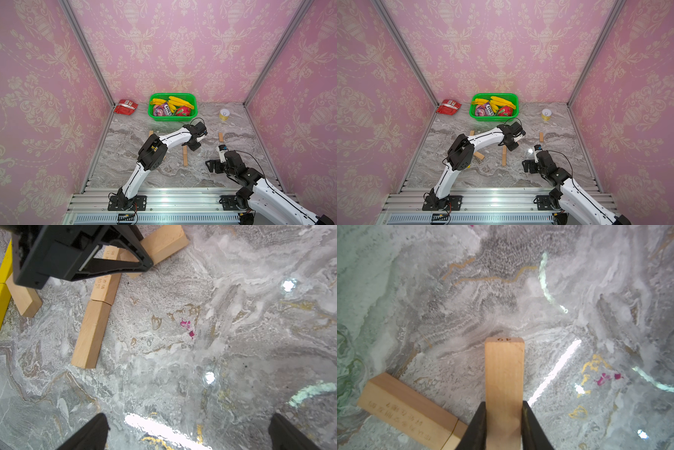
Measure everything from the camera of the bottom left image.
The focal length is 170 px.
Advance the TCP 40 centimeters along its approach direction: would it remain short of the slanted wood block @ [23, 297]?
nope
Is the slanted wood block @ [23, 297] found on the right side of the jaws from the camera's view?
nope
